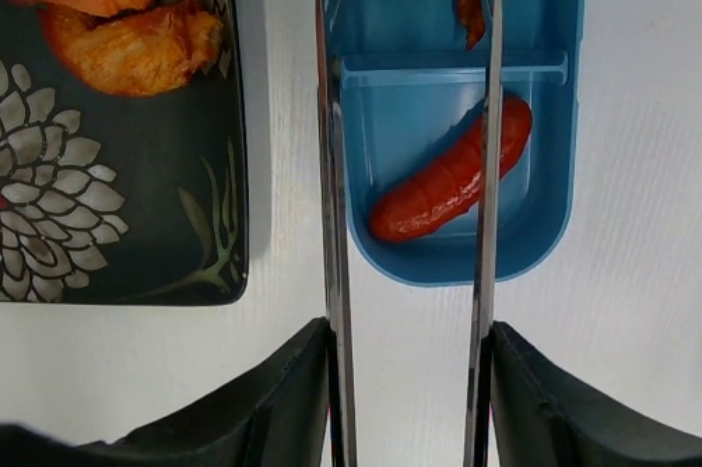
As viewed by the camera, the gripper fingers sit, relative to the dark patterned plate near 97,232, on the right.
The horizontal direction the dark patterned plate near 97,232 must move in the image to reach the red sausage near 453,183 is right.
